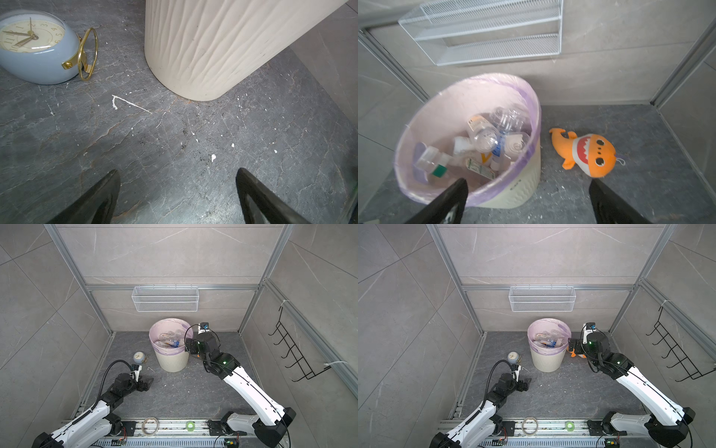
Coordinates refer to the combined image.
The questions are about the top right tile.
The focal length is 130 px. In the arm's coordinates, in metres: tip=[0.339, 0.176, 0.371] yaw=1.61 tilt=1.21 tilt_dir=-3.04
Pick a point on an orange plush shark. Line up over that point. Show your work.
Orange plush shark: at (590, 153)
Where the gripper would land: (546, 220)
Error right in the picture ≈ 0.145 m
Error up in the picture ≈ 0.132 m
Picture right, in the arm's axes = (cos(yaw), sin(yaw)) = (cos(1.61), sin(1.61)) = (-0.039, 0.999)
Picture up, in the arm's axes = (-sin(yaw), cos(yaw)) = (-0.999, -0.039)
Move = error right * picture right + error up * picture up = 0.145 * (-0.039, 0.999) + 0.132 * (-0.999, -0.039) = (-0.138, 0.140) m
Goal = tip + move = (0.339, 0.176) + (-0.138, 0.140) = (0.201, 0.316) m
Distance to move = sqrt((-0.138)^2 + 0.140^2) = 0.197 m
Lined up before the move (within 0.02 m)? 0.197 >= 0.02, so no
